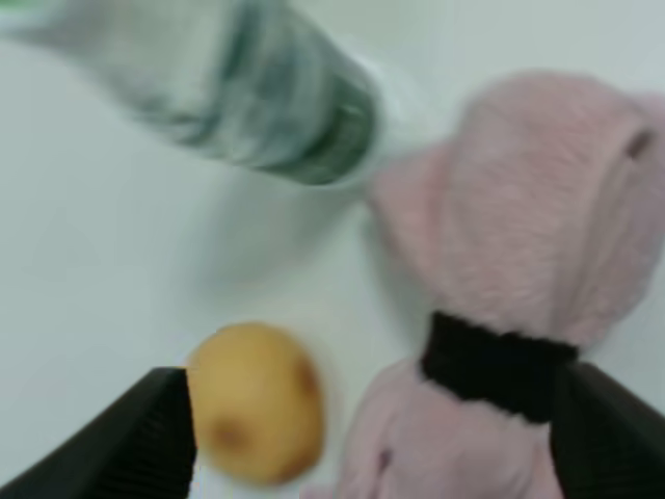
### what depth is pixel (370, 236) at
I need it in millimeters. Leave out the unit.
321

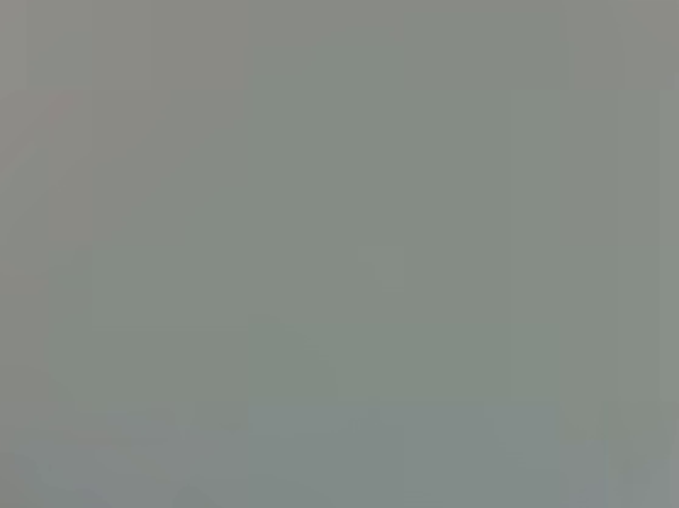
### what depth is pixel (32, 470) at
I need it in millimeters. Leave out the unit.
344

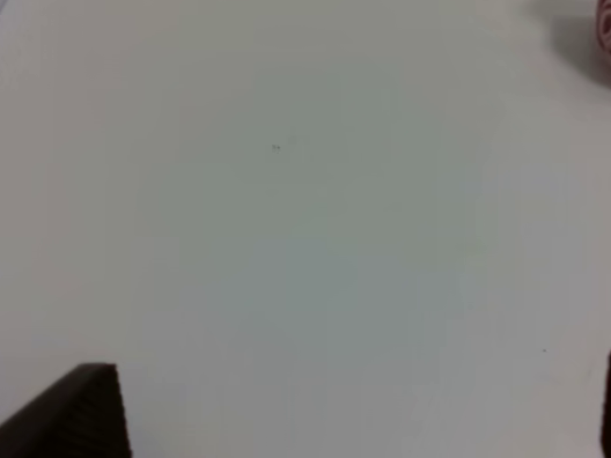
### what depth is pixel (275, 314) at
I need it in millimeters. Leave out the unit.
369

